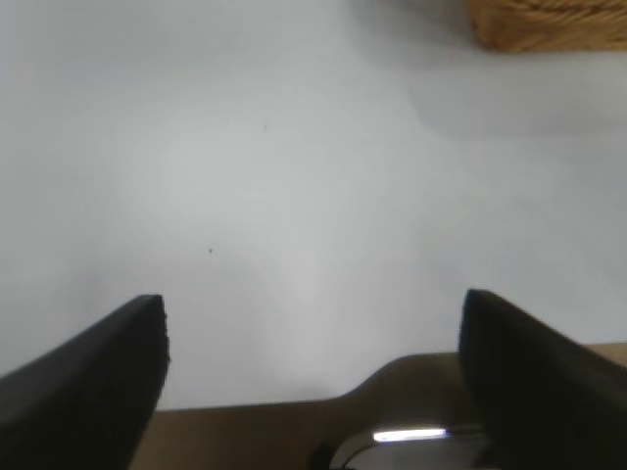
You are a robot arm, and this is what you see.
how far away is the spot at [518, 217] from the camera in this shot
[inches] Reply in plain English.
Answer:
The estimated depth of the spot at [518, 217] from the camera is 13 inches.
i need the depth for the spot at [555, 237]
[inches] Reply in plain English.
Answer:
The camera is separated from the spot at [555, 237] by 13 inches.
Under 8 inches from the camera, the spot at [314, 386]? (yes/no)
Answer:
no
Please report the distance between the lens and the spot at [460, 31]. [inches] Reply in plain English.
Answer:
From where the picture was taken, the spot at [460, 31] is about 16 inches away.
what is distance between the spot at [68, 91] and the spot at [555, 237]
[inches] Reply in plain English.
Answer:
The spot at [68, 91] and the spot at [555, 237] sit about 13 inches from each other.
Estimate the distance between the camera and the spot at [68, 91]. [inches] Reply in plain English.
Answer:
From the viewpoint of this photo, the spot at [68, 91] is 14 inches away.
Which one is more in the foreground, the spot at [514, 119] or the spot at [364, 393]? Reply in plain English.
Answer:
Comparing the spot at [514, 119] and the spot at [364, 393], the smaller distance from the camera belongs to the spot at [364, 393].
